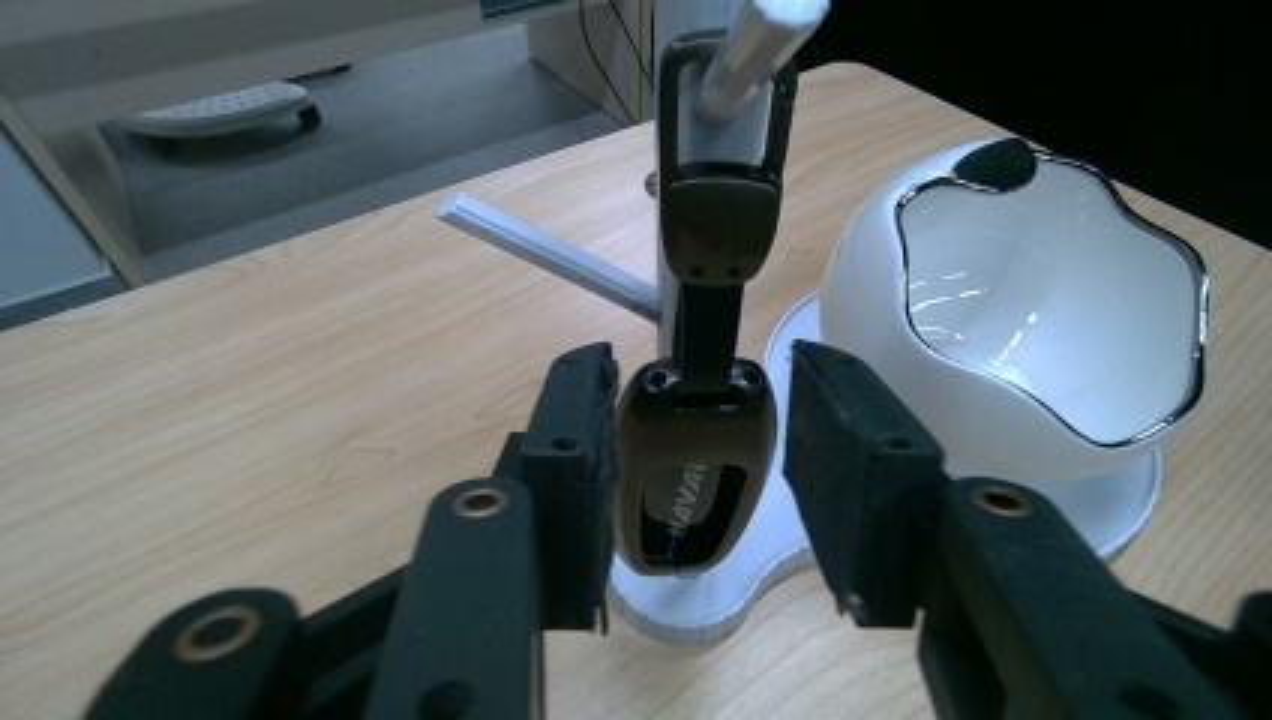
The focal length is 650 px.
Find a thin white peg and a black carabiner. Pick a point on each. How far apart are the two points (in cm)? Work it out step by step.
Thin white peg: at (547, 256), depth: about 13.7 cm
Black carabiner: at (724, 148), depth: about 10.7 cm
Gap across the image: about 3.6 cm
Depth gap = 13.7 - 10.7 = 3.0 cm
Total distance = sqrt(gap across the image^2 + depth gap^2) = sqrt(3.6^2 + 3.0^2) = 4.7 cm
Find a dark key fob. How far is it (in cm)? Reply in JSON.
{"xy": [691, 481], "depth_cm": 15.7}
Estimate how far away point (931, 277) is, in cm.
28.9
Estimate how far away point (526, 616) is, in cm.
5.4
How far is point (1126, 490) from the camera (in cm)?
25.9
